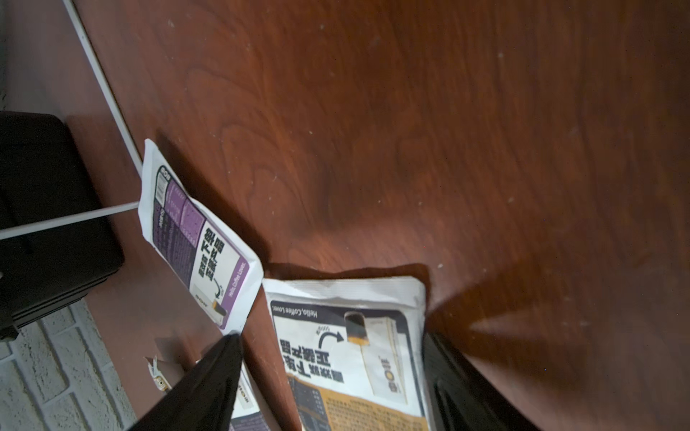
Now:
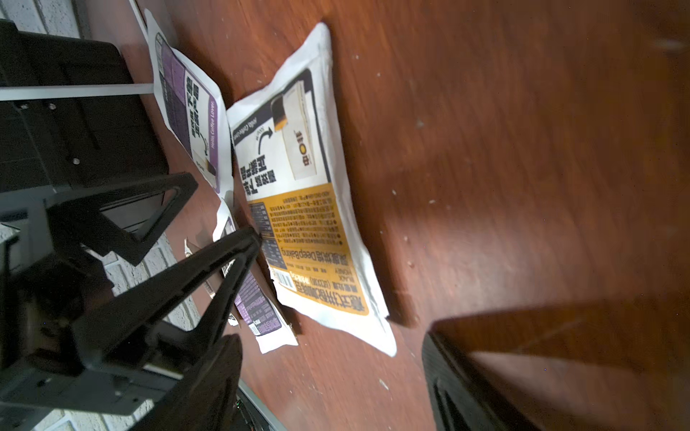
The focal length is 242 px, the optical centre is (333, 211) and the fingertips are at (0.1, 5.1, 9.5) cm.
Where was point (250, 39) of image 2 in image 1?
[308, 232]
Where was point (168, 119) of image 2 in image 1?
[152, 236]
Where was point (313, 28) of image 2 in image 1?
[403, 273]
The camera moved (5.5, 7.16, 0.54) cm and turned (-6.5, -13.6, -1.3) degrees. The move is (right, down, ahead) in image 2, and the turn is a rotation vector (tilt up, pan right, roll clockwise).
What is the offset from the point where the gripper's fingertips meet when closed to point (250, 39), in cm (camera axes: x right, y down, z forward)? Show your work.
Match in image 1: (308, 232)
Lens distortion: small, but non-square pixels can throw off triangulation
Depth ≈ 11.2 cm
Right of the camera ≈ -3.8 cm
Down from the camera ≈ -7.4 cm
Offset = (right, down, depth) - fingertips = (-3.8, -7.4, 11.2) - (0.1, 5.1, 9.5) = (-3.9, -12.5, 1.7) cm
Between the fingers? no
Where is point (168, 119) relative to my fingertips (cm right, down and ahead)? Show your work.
Match in image 1: (152, 236)
Lens distortion: small, but non-square pixels can throw off triangulation
Depth ≈ 22.0 cm
Right of the camera ≈ -15.0 cm
Down from the camera ≈ -7.8 cm
Offset = (right, down, depth) - fingertips = (-15.0, -7.8, 22.0) - (0.1, 5.1, 9.5) = (-15.1, -12.9, 12.5) cm
Between the fingers? no
